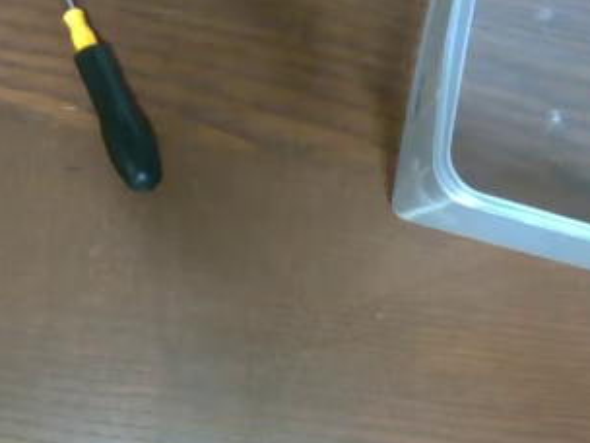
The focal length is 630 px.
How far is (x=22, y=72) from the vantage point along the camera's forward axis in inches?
12.84

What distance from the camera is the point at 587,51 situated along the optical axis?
1.246ft

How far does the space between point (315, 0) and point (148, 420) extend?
24.1cm

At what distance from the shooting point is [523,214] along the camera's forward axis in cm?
24.9

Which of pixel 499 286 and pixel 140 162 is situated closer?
pixel 140 162

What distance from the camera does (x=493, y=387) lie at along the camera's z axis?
0.335 meters

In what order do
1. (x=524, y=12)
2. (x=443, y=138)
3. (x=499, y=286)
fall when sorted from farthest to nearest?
(x=524, y=12) > (x=499, y=286) > (x=443, y=138)

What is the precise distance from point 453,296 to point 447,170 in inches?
4.45

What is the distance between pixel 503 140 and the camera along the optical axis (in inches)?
14.22

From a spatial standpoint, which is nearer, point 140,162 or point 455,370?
point 140,162

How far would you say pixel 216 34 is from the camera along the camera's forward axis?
34.6cm

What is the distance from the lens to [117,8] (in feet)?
1.117

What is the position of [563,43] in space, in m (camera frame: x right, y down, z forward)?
(0.156, -0.103, 0.378)

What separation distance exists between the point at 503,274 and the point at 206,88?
0.623 feet

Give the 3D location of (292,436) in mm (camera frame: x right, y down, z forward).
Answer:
(-2, 109, 314)

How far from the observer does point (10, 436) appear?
0.961 ft

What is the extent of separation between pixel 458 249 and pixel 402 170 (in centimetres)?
5.6

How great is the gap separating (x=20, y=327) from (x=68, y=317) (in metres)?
0.024

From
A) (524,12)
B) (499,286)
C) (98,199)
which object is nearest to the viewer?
(98,199)

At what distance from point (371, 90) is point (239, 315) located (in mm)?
143

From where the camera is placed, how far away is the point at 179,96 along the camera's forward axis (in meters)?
0.337

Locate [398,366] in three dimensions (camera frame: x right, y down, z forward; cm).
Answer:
(5.5, 7.6, 32.9)

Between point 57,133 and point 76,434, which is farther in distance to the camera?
point 57,133
